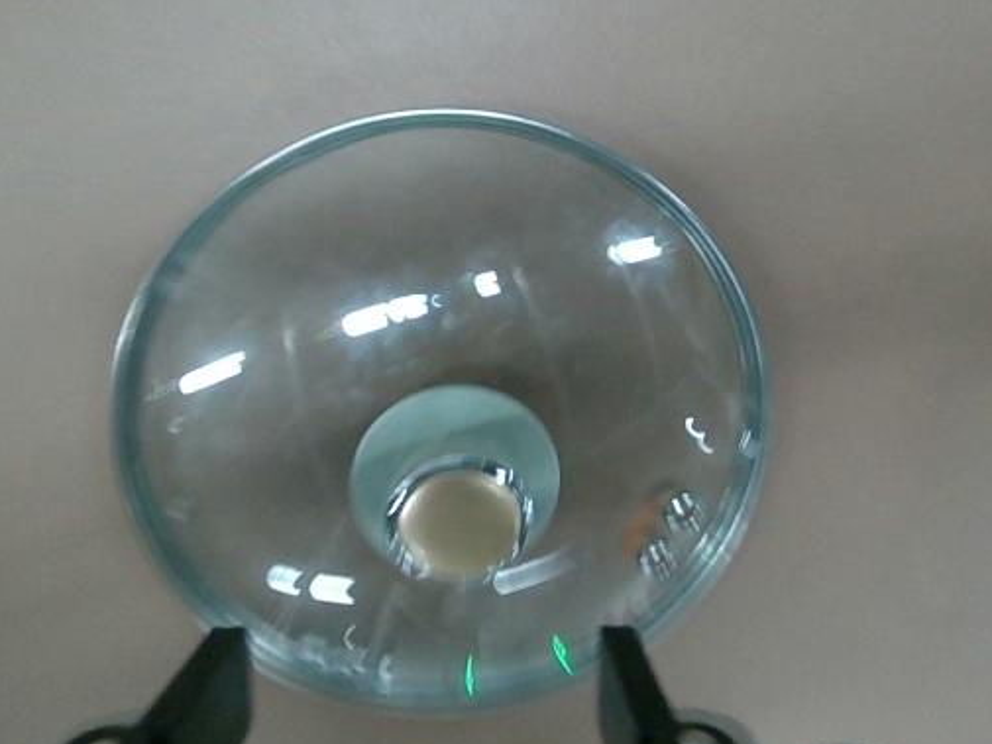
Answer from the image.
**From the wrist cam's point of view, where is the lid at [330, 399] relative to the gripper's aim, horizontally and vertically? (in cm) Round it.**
4 left / 4 up

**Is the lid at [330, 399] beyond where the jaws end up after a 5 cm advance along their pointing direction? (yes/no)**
yes

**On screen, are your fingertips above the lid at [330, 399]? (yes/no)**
no

